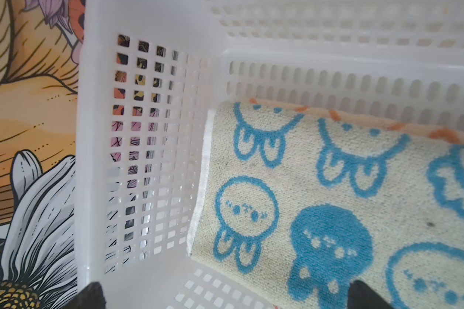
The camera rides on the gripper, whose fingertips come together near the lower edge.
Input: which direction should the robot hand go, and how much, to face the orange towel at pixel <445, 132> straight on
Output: 0.133 m right; 0.033 m up
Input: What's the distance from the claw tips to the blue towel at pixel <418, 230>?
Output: Roughly 0.118 m
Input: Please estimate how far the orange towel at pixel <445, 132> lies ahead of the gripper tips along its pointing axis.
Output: Roughly 0.077 m
